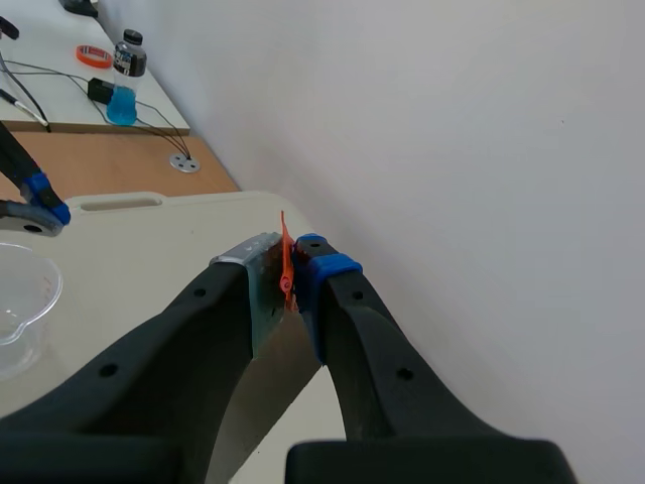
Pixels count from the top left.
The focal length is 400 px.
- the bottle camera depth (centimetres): 87.1
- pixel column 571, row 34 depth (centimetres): 48.2
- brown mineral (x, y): no brown mineral in this image
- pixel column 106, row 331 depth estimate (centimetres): 39.0
